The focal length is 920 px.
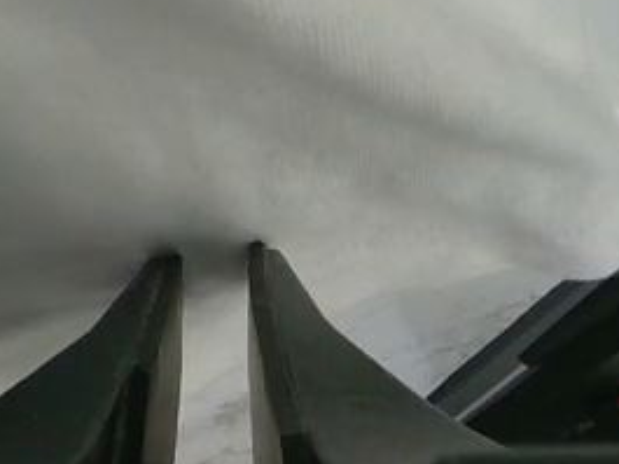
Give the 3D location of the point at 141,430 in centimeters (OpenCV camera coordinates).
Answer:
(-1.5, 1.7, 8.1)

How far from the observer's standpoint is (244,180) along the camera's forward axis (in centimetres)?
13.5

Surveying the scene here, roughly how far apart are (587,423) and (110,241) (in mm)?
249

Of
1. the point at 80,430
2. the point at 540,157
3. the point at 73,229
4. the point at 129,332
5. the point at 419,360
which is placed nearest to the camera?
the point at 80,430

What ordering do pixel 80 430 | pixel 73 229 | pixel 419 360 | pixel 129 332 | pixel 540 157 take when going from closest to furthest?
pixel 80 430
pixel 129 332
pixel 73 229
pixel 540 157
pixel 419 360

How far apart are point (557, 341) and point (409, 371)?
0.204ft

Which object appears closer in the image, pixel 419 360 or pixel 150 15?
pixel 150 15

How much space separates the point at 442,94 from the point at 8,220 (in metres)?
0.06

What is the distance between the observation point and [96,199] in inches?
4.84

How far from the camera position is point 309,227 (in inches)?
6.11

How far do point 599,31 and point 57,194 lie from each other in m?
0.08

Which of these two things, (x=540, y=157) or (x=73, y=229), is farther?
(x=540, y=157)

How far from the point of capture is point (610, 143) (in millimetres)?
170

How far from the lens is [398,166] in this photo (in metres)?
0.14

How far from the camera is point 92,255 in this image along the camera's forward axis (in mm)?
135

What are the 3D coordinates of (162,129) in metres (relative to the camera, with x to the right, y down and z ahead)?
(-0.019, -0.013, 0.117)

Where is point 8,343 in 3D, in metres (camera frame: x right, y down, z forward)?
(-0.049, 0.018, 0.148)

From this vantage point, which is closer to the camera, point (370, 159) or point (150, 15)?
point (150, 15)

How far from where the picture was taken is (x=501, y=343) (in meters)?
0.28

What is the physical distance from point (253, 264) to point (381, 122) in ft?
0.10

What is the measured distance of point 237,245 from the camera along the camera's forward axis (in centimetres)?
15.1

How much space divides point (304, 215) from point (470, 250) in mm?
48

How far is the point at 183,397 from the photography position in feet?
0.69
